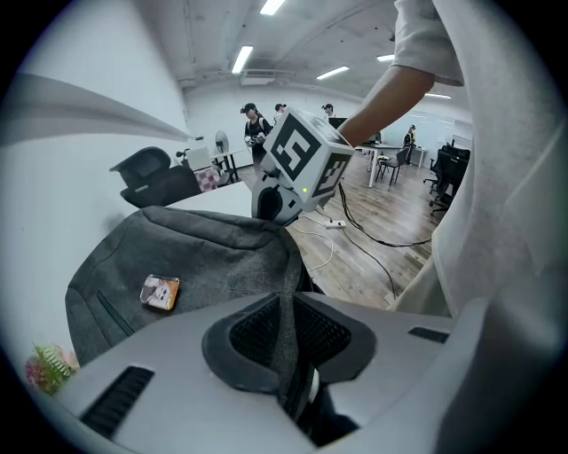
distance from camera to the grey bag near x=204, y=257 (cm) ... 16.8
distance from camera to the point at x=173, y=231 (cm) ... 19.1
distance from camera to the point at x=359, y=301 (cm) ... 80.8
